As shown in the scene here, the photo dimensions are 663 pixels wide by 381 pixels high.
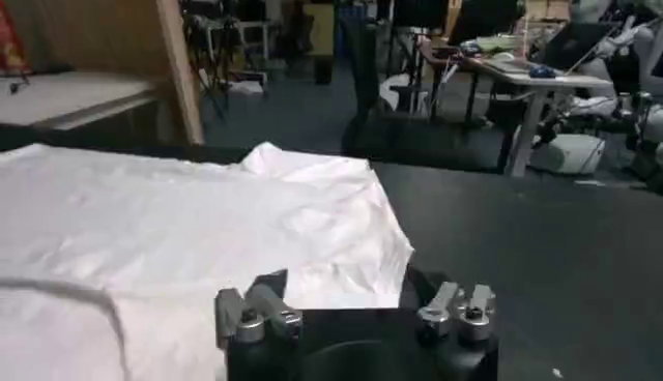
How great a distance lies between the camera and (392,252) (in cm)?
34.0

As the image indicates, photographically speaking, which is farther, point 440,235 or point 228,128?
point 228,128

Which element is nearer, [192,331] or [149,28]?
[192,331]

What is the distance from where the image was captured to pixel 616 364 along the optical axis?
0.781ft

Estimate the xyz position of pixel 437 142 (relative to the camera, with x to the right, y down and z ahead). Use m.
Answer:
(0.495, -0.251, 1.610)

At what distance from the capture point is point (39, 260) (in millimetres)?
315

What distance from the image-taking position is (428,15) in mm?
2012

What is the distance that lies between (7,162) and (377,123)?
4.019 feet

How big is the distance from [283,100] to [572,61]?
3.46m

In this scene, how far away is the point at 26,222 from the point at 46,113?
1.912ft

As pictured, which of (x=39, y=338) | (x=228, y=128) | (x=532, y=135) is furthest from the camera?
(x=228, y=128)

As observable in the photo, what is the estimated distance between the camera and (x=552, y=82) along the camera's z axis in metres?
1.27

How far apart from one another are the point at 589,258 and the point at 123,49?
62.65 inches

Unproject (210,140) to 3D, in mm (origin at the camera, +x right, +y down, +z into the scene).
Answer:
(-1107, -491, 3031)

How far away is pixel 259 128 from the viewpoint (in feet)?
11.00

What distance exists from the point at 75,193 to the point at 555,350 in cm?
54.6

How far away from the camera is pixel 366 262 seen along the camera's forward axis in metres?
0.33

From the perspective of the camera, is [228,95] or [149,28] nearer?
[149,28]

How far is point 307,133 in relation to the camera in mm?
3321

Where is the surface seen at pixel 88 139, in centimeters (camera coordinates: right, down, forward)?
(-45.1, -10.2, 61.4)

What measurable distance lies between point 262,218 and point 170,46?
855 millimetres

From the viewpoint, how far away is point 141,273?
303 millimetres

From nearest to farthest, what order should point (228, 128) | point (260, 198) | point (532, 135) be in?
1. point (260, 198)
2. point (532, 135)
3. point (228, 128)
